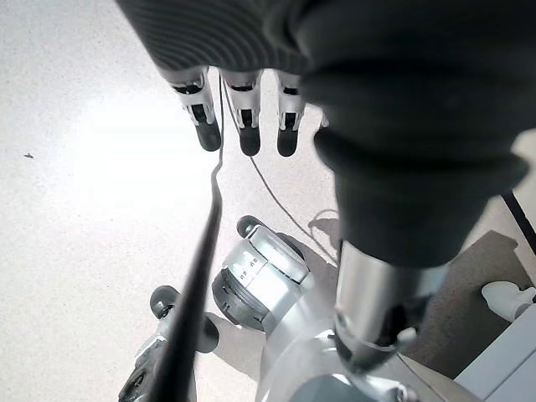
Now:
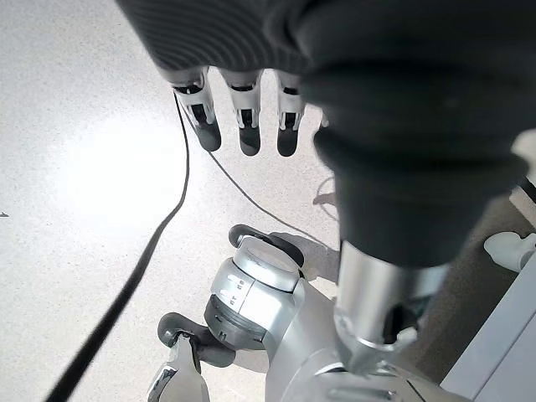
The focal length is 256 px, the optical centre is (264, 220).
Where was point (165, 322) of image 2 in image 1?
[159, 293]
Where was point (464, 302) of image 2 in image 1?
[452, 342]
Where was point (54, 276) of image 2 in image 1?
[62, 226]
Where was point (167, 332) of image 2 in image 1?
[160, 303]
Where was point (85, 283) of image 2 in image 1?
[89, 239]
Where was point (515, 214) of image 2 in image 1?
[516, 266]
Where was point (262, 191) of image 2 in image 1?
[278, 190]
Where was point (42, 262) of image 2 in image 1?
[54, 210]
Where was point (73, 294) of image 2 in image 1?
[76, 247]
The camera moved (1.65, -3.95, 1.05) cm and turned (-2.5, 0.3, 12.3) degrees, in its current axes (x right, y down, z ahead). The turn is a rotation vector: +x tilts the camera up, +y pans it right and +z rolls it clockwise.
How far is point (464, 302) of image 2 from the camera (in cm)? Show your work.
Match in image 1: (452, 342)
Lens distortion: small
With the camera's turn undone = (452, 342) rotated by (2.5, -0.3, -12.3) degrees = (467, 287)
Parallax in y = 287 - 302 = -15 px
Pixels from centre = 287 - 220 = 67 px
Depth = (focal length * move down - pixels from centre * move ahead) / parallax = (256 * (-3.95) - 67 * 1.05) / (-15) = (-1011.2 - 70.35) / (-15) = -1081.55 / (-15) = 72.1 cm
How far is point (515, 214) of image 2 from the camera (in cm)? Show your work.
Match in image 1: (516, 266)
Lens distortion: too large to triangulate
Estimated depth ~ 71.1 cm
